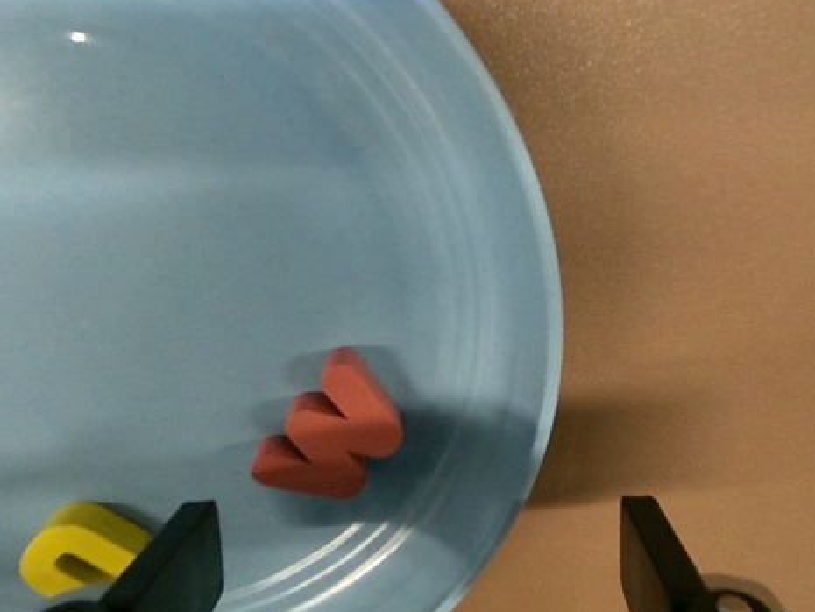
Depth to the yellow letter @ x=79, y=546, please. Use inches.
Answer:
6.0 inches.
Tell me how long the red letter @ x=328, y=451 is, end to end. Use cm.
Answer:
3.3 centimetres.
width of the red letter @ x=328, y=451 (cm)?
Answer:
2.3 centimetres.
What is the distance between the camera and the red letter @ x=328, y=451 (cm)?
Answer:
15.0 centimetres.
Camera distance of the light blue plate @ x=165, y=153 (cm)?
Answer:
13.5 centimetres.
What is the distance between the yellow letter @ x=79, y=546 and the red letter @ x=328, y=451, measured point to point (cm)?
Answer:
6.2 centimetres.
